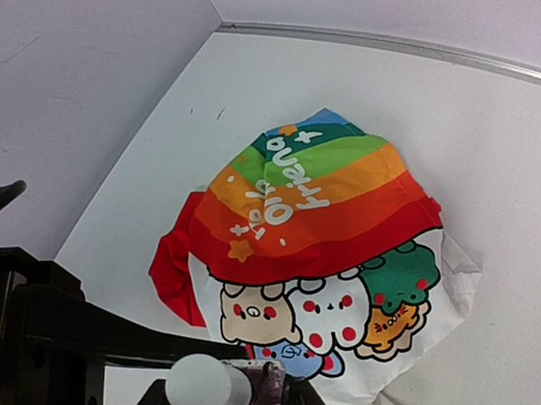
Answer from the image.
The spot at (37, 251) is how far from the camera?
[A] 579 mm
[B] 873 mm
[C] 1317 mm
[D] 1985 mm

A

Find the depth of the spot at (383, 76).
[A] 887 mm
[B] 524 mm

B

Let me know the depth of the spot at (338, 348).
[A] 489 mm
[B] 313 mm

B

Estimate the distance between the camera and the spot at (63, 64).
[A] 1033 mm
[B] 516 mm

B

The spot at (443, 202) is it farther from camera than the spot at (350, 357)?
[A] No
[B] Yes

B

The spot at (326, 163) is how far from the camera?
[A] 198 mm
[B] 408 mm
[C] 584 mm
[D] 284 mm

B

